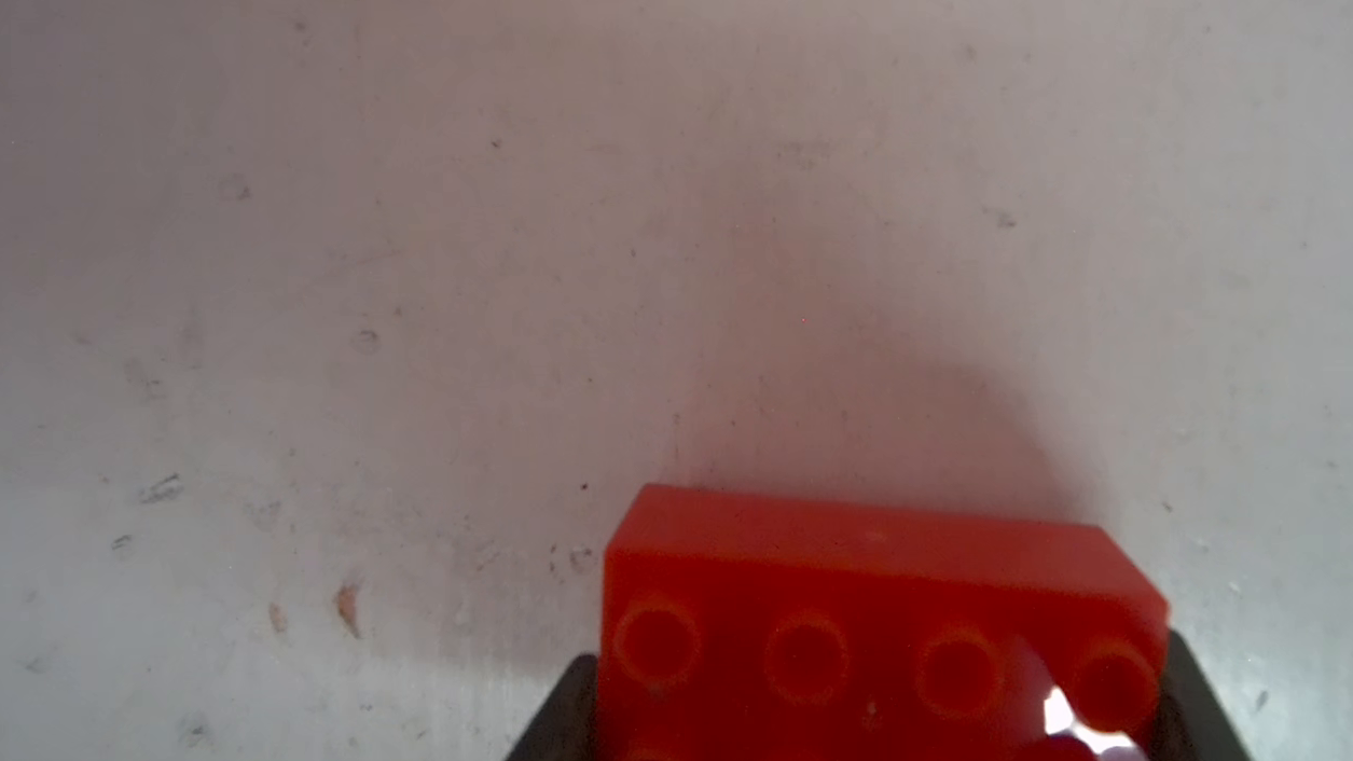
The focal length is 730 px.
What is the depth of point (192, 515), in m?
0.116
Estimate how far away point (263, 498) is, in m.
0.114
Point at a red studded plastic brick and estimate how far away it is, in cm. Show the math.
Position in the image: (839, 654)
Opposite edges: (601, 650), (1152, 710)
Size in pixels = √((1152 − 601)² + (710 − 650)²) = 554 px
Real size ≈ 6.0 cm
Depth = focal length × real size ÷ size in pixels = 730 × 6.0 ÷ 554 = 7.9 cm
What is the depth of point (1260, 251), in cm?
9.7
